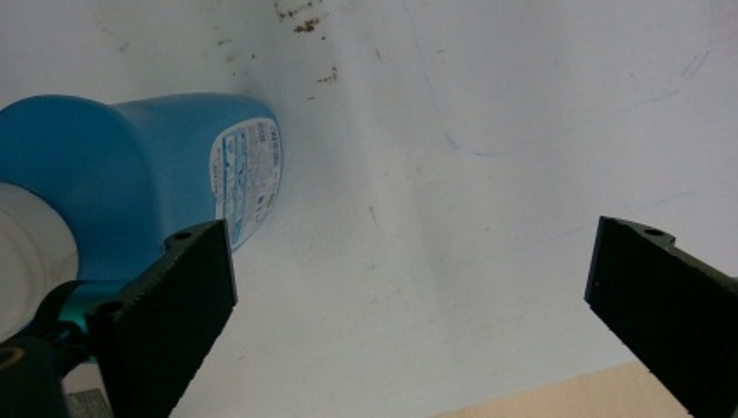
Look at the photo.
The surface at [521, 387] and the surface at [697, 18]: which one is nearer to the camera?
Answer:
the surface at [697, 18]
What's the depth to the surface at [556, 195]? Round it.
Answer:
~10 in
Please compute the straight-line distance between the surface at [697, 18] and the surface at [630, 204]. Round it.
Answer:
~5 in
